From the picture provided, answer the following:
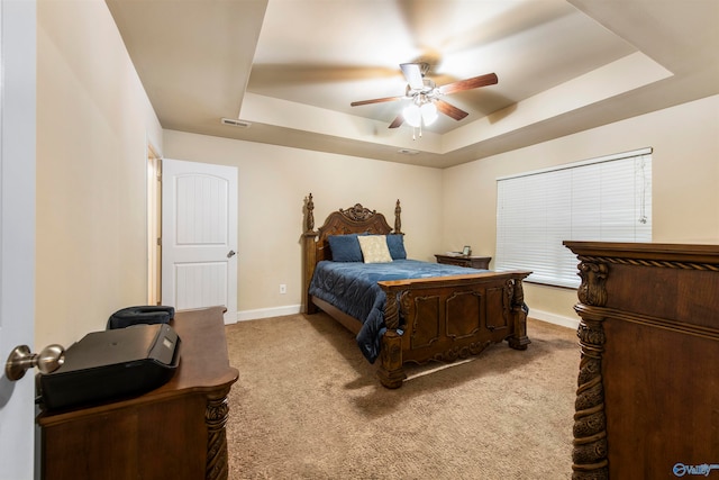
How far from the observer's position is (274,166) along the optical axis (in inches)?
157

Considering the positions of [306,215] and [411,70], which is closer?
[411,70]

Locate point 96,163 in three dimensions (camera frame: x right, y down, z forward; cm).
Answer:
(-120, -35, 137)

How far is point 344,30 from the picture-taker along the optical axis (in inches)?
86.1

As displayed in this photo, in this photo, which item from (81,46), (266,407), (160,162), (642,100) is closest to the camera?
(81,46)

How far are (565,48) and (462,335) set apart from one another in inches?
96.8

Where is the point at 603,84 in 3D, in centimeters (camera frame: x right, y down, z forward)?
(213, -135, 261)

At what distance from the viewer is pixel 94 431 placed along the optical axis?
78cm

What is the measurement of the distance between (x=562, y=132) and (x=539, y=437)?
3.21 m

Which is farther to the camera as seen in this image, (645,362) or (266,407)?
(266,407)

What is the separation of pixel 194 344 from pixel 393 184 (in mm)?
4032

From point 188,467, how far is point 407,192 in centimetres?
453

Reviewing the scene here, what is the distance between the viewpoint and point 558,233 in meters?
3.66

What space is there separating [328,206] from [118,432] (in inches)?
144

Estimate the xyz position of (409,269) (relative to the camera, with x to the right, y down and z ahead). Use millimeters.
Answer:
(546, 319, 3266)

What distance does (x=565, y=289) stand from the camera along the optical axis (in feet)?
11.6

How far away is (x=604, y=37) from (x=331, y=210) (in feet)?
10.7

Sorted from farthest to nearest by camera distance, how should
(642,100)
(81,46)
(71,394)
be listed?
(642,100)
(81,46)
(71,394)

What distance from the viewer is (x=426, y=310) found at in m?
2.34

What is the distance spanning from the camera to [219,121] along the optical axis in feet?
10.5

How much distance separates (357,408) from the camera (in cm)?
192

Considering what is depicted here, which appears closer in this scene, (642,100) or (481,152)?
(642,100)

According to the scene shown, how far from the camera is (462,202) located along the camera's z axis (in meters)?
4.93
